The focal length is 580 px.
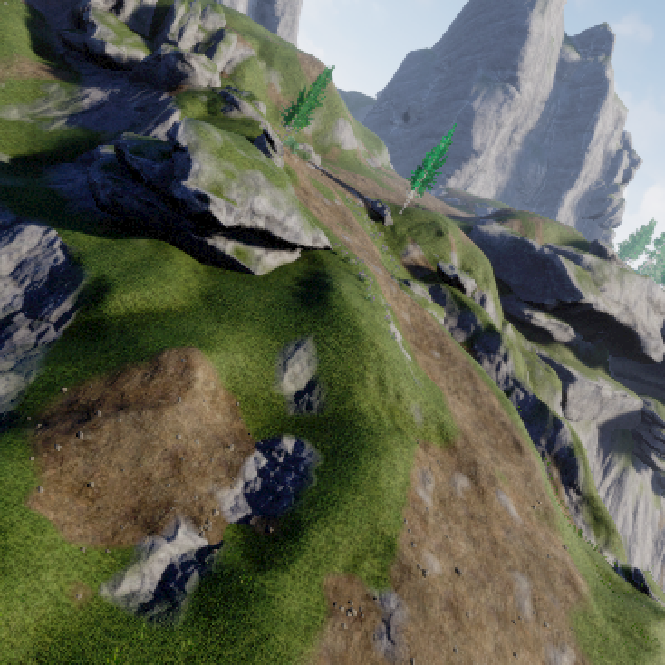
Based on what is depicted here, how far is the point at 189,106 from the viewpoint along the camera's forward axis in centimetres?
4818

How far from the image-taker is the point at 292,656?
61.3 ft

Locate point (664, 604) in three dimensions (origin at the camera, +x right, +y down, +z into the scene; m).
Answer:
(17.10, 13.92, 34.48)

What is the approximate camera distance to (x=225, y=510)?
917 inches

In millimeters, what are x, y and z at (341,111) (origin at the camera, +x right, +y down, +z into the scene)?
(1120, -29778, 75332)

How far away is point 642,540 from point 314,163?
65.3 m

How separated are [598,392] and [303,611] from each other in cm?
6151

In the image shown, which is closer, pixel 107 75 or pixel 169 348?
pixel 169 348

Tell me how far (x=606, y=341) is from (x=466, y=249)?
2635 cm

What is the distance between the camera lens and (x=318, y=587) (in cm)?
2131

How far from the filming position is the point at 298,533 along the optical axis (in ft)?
75.3

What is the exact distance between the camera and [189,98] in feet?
163

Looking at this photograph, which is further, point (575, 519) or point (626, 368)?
point (626, 368)

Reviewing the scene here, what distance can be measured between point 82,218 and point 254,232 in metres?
10.8

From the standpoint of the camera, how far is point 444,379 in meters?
39.1

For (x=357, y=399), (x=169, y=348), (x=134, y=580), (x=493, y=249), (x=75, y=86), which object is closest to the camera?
(x=134, y=580)

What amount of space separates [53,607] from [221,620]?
16.5 ft

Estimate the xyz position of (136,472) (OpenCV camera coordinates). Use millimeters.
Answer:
(-7711, 5358, 22699)

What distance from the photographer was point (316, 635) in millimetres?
19687

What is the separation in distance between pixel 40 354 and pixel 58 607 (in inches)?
506

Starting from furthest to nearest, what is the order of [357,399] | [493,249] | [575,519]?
[493,249] > [575,519] > [357,399]

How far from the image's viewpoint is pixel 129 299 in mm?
29686

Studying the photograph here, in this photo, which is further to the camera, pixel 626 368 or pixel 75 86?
pixel 626 368
